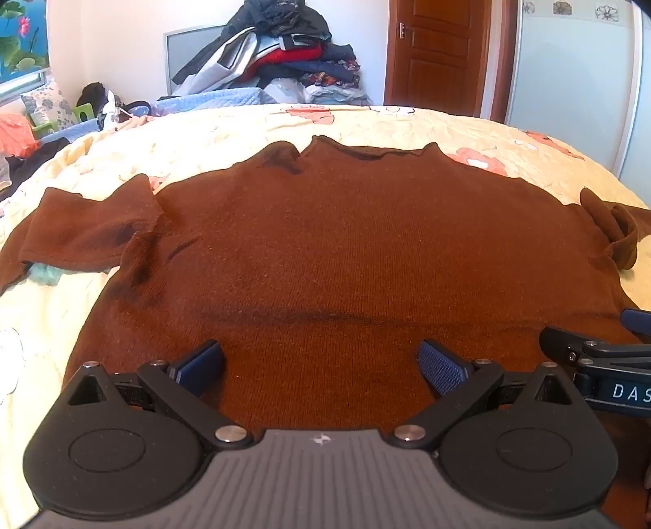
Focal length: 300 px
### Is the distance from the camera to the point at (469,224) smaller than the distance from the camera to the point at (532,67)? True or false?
True.

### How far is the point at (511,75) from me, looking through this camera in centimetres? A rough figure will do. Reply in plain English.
Looks like 104 cm.

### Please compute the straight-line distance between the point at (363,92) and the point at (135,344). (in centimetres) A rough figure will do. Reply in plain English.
About 219 cm.

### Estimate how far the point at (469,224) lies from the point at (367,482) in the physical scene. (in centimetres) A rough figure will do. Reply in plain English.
About 24 cm.

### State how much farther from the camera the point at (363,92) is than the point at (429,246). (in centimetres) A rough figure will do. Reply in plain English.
That's about 165 cm.

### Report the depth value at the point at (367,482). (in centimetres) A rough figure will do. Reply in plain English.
The point at (367,482) sits about 5 cm away.

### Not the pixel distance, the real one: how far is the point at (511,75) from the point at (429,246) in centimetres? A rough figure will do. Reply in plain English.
Just about 153 cm.

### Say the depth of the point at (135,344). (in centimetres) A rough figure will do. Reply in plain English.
Its depth is about 14 cm.

